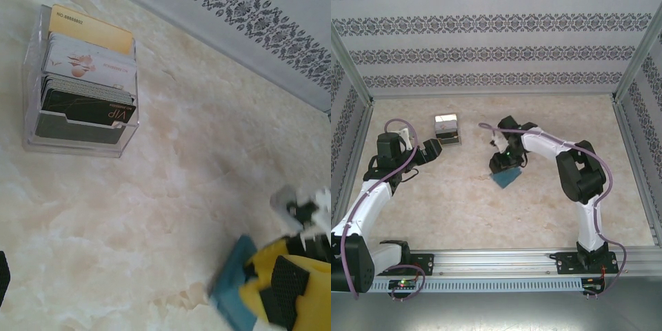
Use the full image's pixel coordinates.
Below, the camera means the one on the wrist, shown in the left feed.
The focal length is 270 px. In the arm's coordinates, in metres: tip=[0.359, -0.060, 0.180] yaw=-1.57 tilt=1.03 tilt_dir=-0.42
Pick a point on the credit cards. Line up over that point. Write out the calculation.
Credit cards: at (88, 85)
Where the gripper would land: (23, 282)
Offset right in the image ≈ 0.013 m
Offset up in the image ≈ 0.166 m
Image right, in the arm's axes = (cos(yaw), sin(yaw)) = (cos(-1.57), sin(-1.57)) = (0.001, -1.000)
Image up, in the arm's axes = (-sin(yaw), cos(yaw)) = (1.000, 0.001)
Move = offset right × image right + offset up × image up = 0.013 × (0.001, -1.000) + 0.166 × (1.000, 0.001) = (0.166, -0.013) m
Goal = tip + move = (0.359, -0.060) + (0.166, -0.013) = (0.525, -0.073) m
Distance to move = √(0.166² + (-0.013)²) = 0.167 m
Lined up to begin with (within 0.02 m)? 0.167 ≥ 0.02, so no
